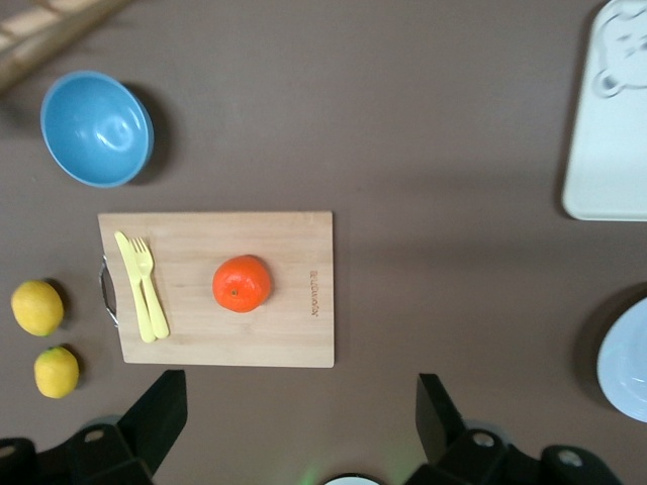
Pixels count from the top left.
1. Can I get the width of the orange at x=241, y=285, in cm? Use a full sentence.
For the orange at x=241, y=285, the width is 7.5 centimeters.
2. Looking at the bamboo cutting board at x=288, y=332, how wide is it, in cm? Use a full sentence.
Edge to edge, the bamboo cutting board at x=288, y=332 spans 32.5 centimeters.
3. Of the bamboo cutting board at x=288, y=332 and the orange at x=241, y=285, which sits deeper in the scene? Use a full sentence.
Of the bamboo cutting board at x=288, y=332 and the orange at x=241, y=285, the one with the larger depth is the bamboo cutting board.
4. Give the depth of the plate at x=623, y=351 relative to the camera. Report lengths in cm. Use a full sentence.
The plate at x=623, y=351 lies at roughly 55.7 centimeters from the camera.
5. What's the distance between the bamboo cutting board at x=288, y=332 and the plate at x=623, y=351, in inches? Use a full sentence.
The real-world distance between the bamboo cutting board at x=288, y=332 and the plate at x=623, y=351 is approximately 19.0 inches.
